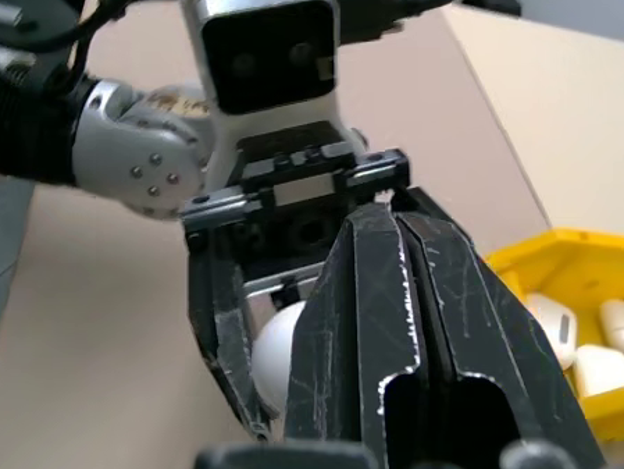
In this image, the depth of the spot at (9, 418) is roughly 0.272 meters.
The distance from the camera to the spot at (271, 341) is 0.138 meters.
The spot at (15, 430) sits 0.270 meters from the camera.
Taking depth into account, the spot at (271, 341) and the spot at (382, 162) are 0.068 meters apart.
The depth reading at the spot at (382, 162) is 0.173 meters.
